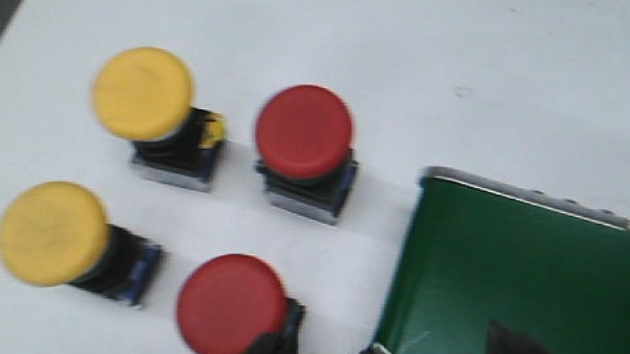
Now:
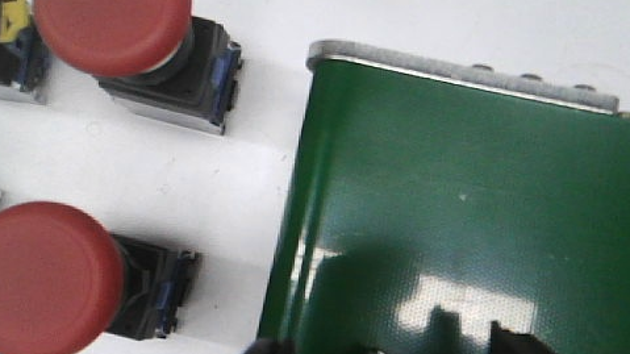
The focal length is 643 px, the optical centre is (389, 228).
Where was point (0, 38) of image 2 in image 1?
[201, 145]
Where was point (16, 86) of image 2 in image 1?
[200, 178]
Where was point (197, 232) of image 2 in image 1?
[305, 295]
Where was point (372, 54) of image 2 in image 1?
[465, 177]
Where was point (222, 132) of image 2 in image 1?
[334, 223]
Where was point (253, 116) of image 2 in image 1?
[357, 214]
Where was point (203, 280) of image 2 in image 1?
[306, 331]
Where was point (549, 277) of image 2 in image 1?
[577, 338]
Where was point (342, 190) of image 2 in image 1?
[438, 265]
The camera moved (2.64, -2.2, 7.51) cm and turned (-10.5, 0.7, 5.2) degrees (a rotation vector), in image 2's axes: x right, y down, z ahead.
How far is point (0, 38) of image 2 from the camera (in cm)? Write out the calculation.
Same point in image 1: (201, 145)
Lens distortion: small
Corrected for the turn = (201, 145) rotated by (10.5, -0.7, -5.2) degrees = (172, 39)
Shift in x = 172 - 0 = 172 px
Pixels from centre = 172 - 389 = -217 px
Depth = (focal length * move right - pixels from centre * move ahead) / shift = (643 * 2.64 - (-217) * 7.51) / 172 = (1697.52 - (-1629.67)) / 172 = 3327.19 / 172 = 19.3 cm
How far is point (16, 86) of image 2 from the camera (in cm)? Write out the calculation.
Same point in image 1: (200, 178)
Lens distortion: small
Corrected for the turn = (200, 178) rotated by (10.5, -0.7, -5.2) degrees = (176, 75)
Shift in x = 176 - 16 = 160 px
Pixels from centre = 176 - 389 = -213 px
Depth = (focal length * move right - pixels from centre * move ahead) / shift = (643 * 2.64 - (-213) * 7.51) / 160 = (1697.52 - (-1599.63)) / 160 = 3297.15 / 160 = 20.6 cm
